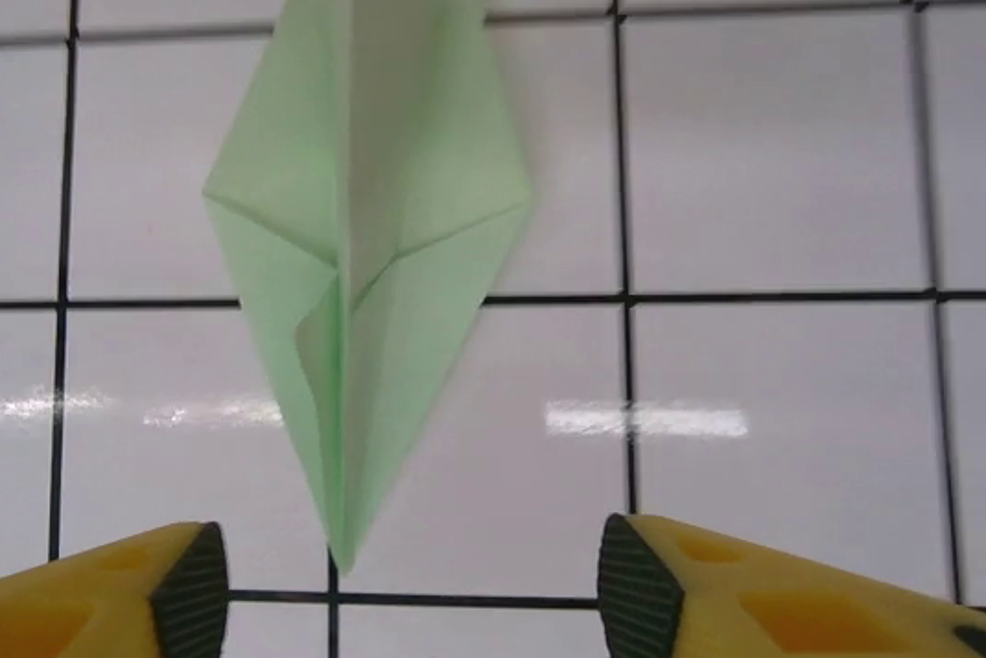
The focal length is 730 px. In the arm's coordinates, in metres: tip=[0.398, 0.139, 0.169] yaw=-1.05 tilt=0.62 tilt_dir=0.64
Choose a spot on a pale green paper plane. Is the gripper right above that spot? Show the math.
Pale green paper plane: pixel (367, 187)
Going straight down, the gripper lands at: (450, 459)
Error right in the picture ≈ -0.025 m
Error up in the picture ≈ 0.091 m
Picture right, in the arm's axes = (cos(yaw), sin(yaw)) = (cos(-1.05), sin(-1.05)) = (0.498, -0.867)
Picture up, in the arm's axes = (-sin(yaw), cos(yaw)) = (0.867, 0.498)
Move = error right × picture right + error up × picture up = -0.025 × (0.498, -0.867) + 0.091 × (0.867, 0.498) = (0.066, 0.067) m
Target = tip + move = (0.398, 0.139) + (0.066, 0.067) = (0.464, 0.206) m
Length of the move = √(0.066² + 0.067²) = 0.094 m
Lined up (within 0.02 m)? 0.094 ≥ 0.02, so no
